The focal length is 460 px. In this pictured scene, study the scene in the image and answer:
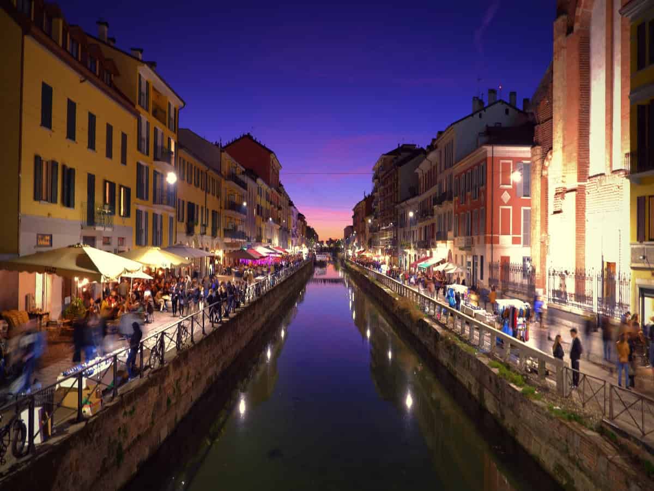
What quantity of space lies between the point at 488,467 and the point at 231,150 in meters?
66.1

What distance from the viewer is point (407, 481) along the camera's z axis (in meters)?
10.6

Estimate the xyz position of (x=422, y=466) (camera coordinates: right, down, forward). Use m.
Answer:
(2.32, 5.40, 11.34)

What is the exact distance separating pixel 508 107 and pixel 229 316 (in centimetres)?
3037

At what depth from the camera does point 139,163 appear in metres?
24.4

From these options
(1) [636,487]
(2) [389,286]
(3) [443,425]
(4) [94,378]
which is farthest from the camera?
(2) [389,286]

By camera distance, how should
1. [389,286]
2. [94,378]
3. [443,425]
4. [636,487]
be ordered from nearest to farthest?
[636,487] → [94,378] → [443,425] → [389,286]

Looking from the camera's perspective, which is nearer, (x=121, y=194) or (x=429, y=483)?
(x=429, y=483)

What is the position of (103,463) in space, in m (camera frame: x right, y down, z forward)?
(-3.81, 3.72, 7.92)

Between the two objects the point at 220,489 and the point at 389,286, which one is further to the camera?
the point at 389,286

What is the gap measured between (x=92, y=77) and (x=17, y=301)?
927 cm

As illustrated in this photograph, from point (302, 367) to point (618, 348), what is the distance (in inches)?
529

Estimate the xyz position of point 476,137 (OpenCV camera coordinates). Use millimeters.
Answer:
(12169, -8788, 37906)

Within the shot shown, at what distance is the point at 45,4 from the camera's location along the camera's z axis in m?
15.8

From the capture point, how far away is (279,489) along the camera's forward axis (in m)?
9.94

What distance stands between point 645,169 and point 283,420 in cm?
1325

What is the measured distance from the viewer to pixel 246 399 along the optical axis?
635 inches

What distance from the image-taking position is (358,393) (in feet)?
56.9

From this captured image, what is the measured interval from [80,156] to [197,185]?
59.9 feet

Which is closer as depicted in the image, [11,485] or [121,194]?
[11,485]

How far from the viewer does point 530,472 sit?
9938 millimetres

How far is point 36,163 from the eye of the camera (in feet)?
47.7

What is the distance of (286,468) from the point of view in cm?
1093
